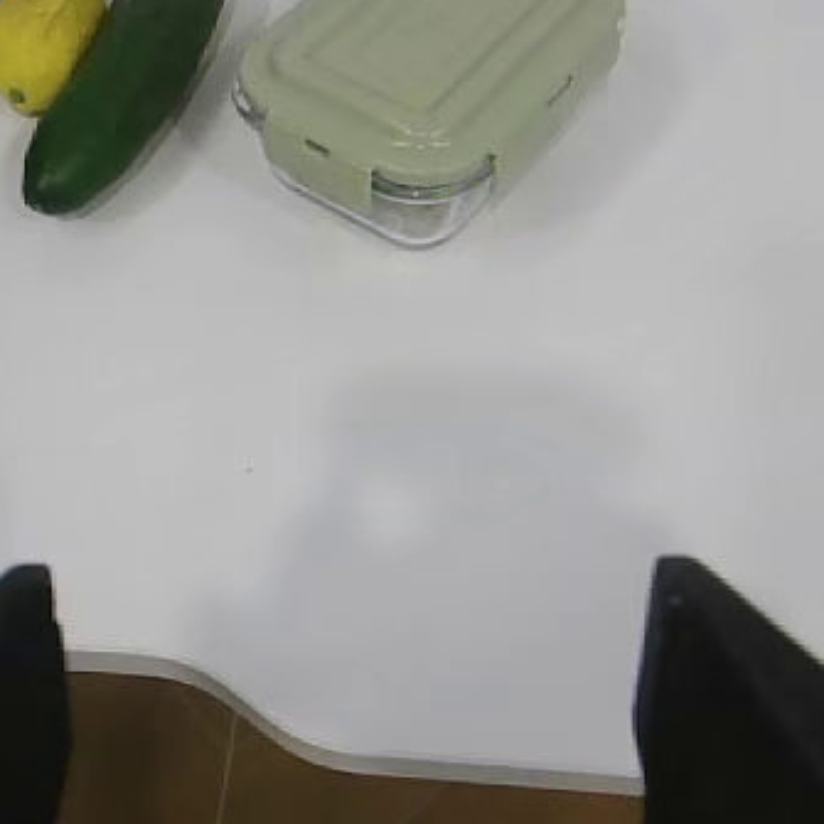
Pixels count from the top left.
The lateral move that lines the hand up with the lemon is four inches left.
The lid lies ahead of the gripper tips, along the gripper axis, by thirteen inches.
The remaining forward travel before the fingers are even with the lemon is fifteen inches.
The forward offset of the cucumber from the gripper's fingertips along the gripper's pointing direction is fourteen inches.
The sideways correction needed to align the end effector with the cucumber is three inches left.
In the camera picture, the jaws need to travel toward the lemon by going up.
